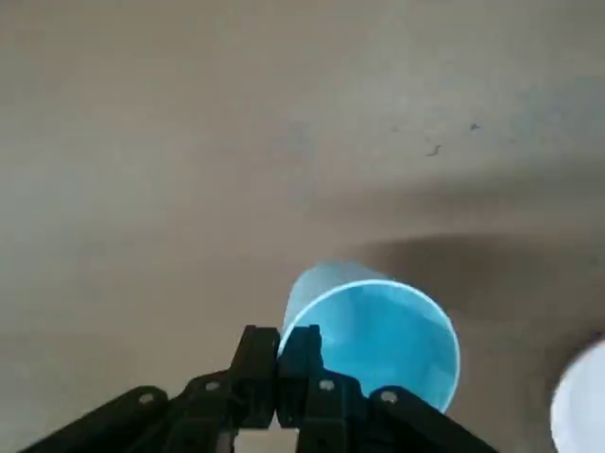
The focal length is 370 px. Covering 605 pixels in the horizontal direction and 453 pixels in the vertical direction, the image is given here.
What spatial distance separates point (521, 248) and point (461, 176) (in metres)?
0.075

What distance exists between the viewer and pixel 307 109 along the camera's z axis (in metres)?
0.327

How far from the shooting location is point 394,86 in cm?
29.8

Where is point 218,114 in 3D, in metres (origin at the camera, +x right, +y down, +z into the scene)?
(-0.085, -0.114, 0.360)

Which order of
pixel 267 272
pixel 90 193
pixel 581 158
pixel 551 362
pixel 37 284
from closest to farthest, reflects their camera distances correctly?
pixel 581 158
pixel 551 362
pixel 267 272
pixel 90 193
pixel 37 284

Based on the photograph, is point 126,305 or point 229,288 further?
point 126,305

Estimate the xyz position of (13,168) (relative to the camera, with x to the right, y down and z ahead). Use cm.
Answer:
(-39.0, -8.3, 48.4)

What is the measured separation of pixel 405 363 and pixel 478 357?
0.191 m

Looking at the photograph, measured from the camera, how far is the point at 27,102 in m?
0.448

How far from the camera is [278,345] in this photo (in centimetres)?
13.1

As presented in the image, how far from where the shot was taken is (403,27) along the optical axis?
0.286 meters

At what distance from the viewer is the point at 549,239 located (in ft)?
0.928

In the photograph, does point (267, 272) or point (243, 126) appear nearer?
point (243, 126)

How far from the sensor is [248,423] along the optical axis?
0.370 ft

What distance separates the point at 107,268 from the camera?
1.523 feet

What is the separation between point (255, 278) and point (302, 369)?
279 mm

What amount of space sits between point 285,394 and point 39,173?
50.8 cm

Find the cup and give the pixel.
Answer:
(373, 335)
